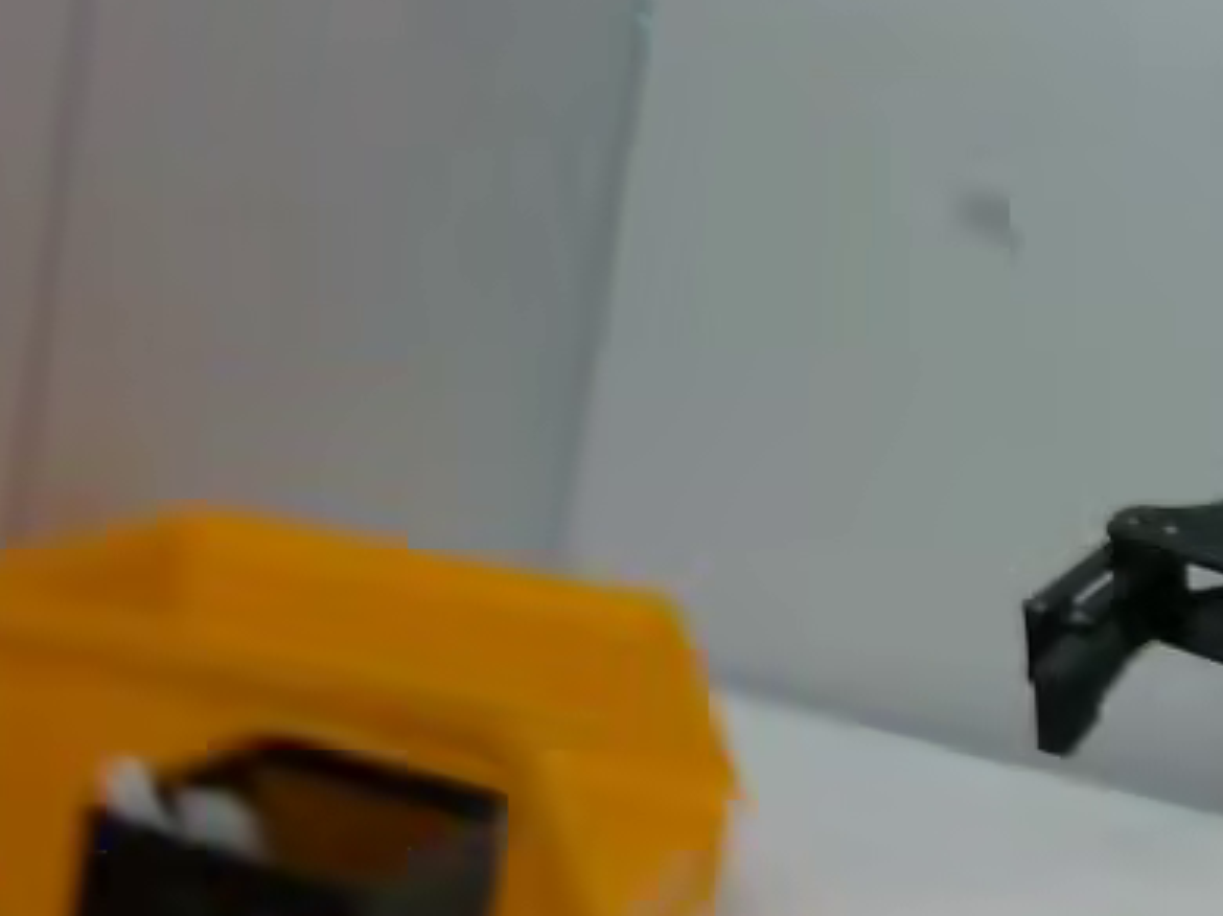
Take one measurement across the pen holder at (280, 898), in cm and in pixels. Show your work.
Physical size ≈ 9.2 cm
Edges: (76, 894), (493, 894)
Apparent size = 493 − 76 = 417 px
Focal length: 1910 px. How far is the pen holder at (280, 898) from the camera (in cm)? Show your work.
Depth = focal length × physical size ÷ apparent size = 1910 × 9.2 ÷ 417 = 42.1 cm
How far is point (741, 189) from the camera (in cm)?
98.8
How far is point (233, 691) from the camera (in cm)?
53.5
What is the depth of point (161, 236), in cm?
65.0
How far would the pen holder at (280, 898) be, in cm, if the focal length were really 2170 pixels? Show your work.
Depth = focal length × physical size ÷ apparent size = 2170 × 9.2 ÷ 417 = 47.9 cm
